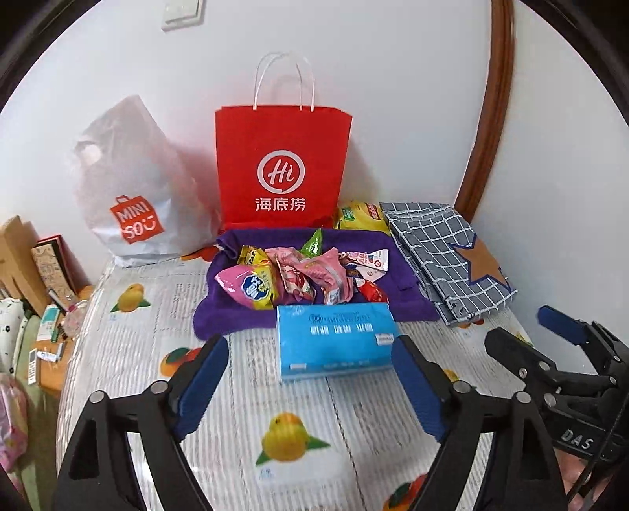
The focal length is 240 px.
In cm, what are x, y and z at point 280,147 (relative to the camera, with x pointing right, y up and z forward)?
(-4.9, 21.0, 36.4)

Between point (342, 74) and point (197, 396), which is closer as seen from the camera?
point (197, 396)

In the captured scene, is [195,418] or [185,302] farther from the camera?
[185,302]

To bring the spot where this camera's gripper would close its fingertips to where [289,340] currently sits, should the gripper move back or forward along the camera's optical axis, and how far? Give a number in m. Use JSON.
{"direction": "forward", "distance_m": 0.136}

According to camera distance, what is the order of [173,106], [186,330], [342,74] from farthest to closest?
[342,74]
[173,106]
[186,330]

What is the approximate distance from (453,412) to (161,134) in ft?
1.53

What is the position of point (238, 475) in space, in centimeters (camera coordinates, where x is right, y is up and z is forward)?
(-7.8, -22.0, 18.5)

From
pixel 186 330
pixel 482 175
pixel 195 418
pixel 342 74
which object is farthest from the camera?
pixel 482 175

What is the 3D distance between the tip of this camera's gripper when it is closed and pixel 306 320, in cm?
15.7

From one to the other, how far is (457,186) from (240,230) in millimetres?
652

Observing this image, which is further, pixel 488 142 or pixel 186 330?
pixel 488 142

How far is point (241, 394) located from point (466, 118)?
0.81 m

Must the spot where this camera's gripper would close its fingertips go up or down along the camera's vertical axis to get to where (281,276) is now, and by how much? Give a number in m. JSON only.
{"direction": "up", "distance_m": 0.030}

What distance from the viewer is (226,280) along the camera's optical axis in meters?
0.33

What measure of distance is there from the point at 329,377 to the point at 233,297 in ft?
0.56

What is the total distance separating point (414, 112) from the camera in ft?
1.49

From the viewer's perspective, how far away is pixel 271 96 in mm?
391

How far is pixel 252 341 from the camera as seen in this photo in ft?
1.06

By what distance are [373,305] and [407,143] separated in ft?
1.47

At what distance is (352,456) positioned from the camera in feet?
0.71

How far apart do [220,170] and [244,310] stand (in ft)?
0.80

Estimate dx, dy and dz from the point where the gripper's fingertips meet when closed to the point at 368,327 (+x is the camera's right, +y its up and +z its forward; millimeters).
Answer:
(73, -32, 158)

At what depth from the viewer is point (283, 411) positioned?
0.26 m

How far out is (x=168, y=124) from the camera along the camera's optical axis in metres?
0.37

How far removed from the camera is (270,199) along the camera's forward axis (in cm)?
43.0

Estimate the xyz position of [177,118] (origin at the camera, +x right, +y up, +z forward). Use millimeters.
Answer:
(-272, 319, 368)

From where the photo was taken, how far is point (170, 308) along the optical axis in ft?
1.12
